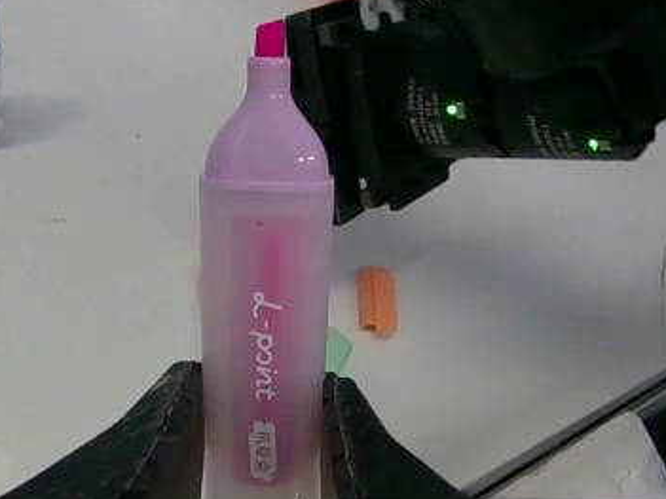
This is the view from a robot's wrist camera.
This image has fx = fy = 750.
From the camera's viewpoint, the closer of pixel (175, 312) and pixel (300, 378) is pixel (300, 378).
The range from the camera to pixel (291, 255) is 12.5 cm.
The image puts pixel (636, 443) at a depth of 52.2 cm.
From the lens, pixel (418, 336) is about 48.8 cm away.
